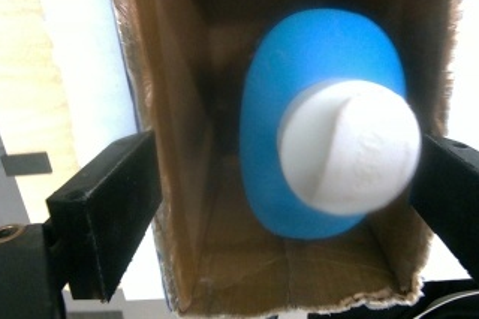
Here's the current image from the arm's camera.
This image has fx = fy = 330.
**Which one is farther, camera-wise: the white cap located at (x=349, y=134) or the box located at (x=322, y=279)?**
the box

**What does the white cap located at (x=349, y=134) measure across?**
3.2 cm

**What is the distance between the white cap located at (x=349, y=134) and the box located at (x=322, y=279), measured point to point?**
9.0 cm

